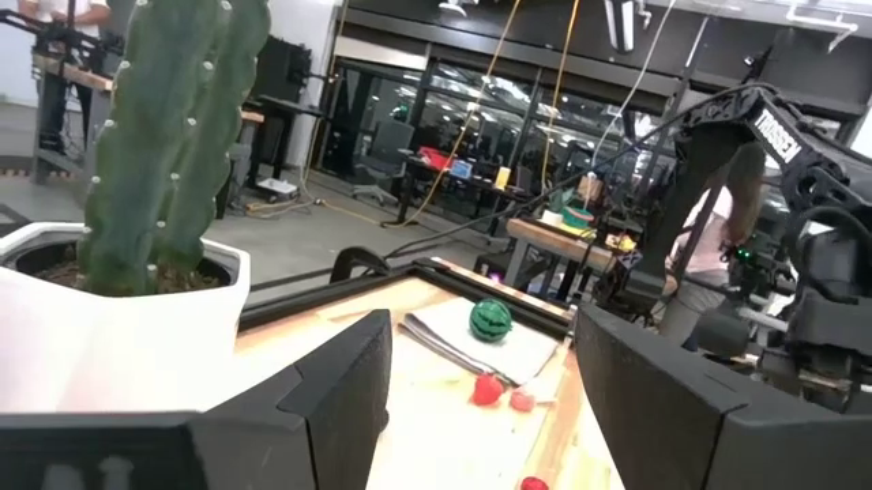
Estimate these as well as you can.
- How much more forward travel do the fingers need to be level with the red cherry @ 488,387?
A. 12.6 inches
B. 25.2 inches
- A
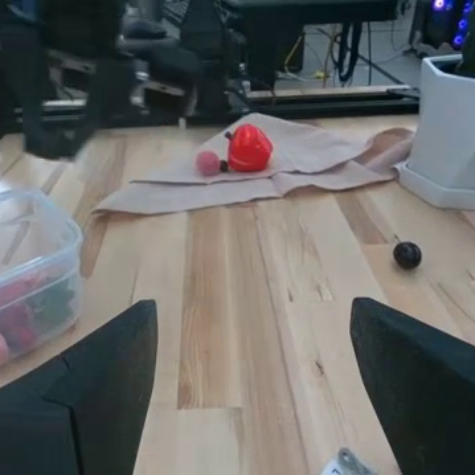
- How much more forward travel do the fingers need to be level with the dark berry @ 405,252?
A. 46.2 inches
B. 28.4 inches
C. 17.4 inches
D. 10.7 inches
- D
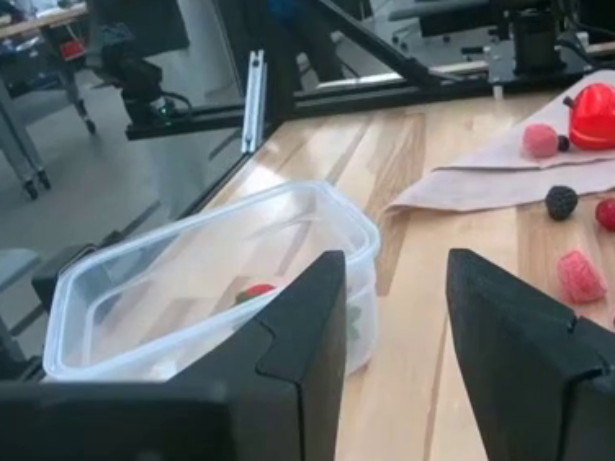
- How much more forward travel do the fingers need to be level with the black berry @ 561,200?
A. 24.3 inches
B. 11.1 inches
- B
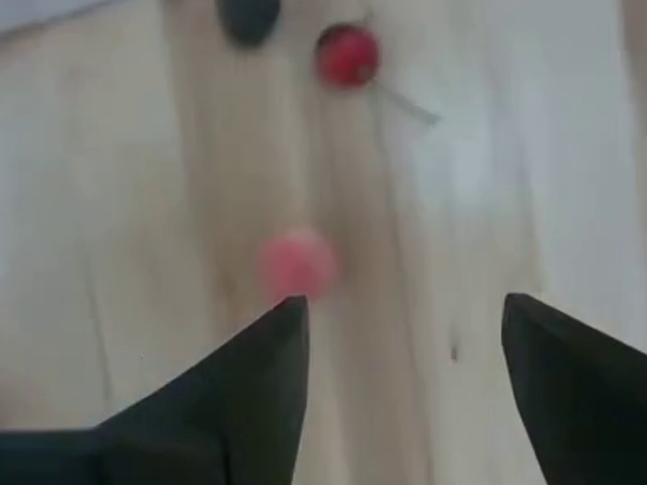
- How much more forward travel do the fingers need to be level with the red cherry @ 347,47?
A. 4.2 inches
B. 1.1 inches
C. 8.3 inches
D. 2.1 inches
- A
